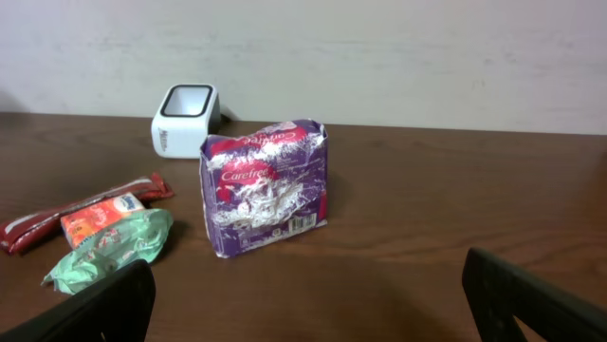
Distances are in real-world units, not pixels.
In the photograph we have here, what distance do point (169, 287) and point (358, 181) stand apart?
0.27 meters

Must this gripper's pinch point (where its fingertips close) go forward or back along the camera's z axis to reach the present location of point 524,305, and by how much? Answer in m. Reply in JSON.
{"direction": "back", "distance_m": 0.025}

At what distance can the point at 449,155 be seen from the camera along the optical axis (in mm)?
511

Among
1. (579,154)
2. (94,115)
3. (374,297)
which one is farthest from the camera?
(94,115)

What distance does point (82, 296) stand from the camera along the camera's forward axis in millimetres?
72

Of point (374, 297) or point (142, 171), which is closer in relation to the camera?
point (374, 297)

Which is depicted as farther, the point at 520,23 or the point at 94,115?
the point at 94,115

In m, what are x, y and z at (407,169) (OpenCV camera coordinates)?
(0.163, 0.000, 0.471)

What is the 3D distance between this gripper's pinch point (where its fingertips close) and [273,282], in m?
0.21

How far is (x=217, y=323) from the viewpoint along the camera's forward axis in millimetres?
256

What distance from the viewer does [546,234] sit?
350mm

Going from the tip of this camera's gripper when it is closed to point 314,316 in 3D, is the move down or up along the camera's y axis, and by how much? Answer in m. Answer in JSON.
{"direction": "down", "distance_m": 0.091}

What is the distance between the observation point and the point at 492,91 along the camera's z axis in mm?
547

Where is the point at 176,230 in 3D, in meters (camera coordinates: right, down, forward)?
(-0.141, 0.069, 0.350)

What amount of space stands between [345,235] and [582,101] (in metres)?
0.53

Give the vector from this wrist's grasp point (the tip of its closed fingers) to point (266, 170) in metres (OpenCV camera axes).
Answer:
(-0.030, -0.034, 0.178)

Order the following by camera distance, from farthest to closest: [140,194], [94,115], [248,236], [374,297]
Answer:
[94,115] > [140,194] > [248,236] > [374,297]

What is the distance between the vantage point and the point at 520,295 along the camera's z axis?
0.07 metres

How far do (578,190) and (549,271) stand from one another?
0.657 feet

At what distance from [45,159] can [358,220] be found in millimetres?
495

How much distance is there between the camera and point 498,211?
15.16 inches

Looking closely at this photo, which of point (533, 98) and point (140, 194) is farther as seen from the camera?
point (533, 98)

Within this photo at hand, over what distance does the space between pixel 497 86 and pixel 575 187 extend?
20.8cm

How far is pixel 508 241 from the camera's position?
341 mm

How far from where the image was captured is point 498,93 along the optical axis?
549 mm

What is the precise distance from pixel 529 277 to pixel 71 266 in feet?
1.03

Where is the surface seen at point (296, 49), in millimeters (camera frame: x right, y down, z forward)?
(-7, -206, 529)
